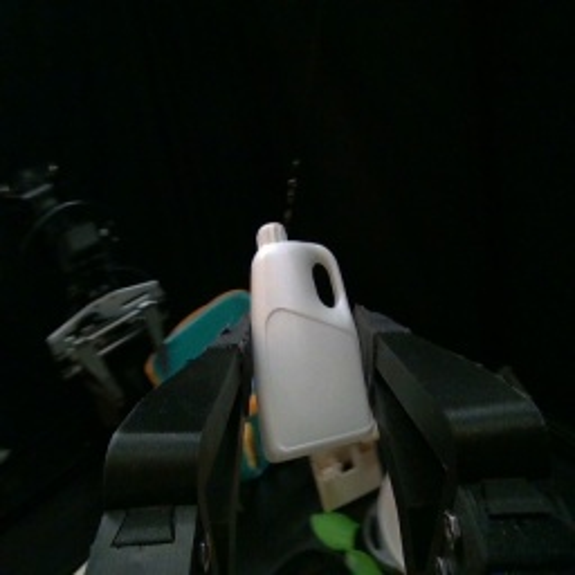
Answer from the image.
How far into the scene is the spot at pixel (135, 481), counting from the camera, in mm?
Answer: approx. 71 mm
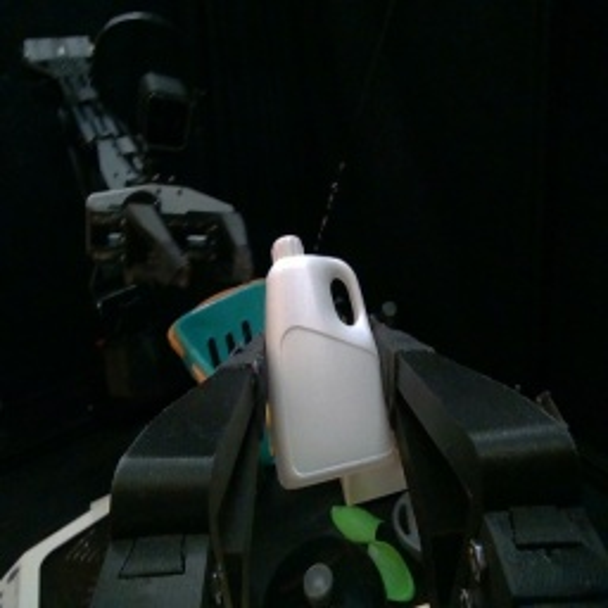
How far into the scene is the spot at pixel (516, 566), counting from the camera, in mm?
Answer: approx. 66 mm
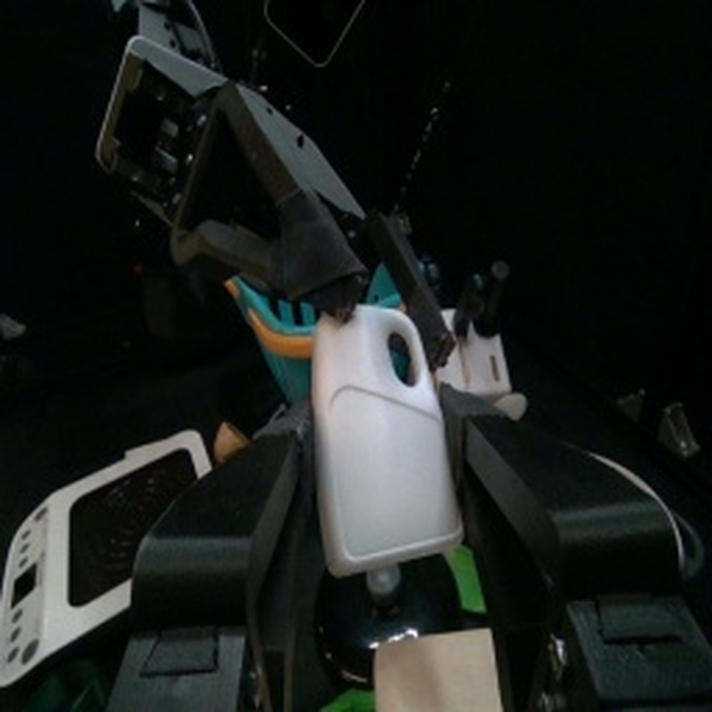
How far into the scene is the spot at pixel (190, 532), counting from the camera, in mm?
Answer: approx. 77 mm
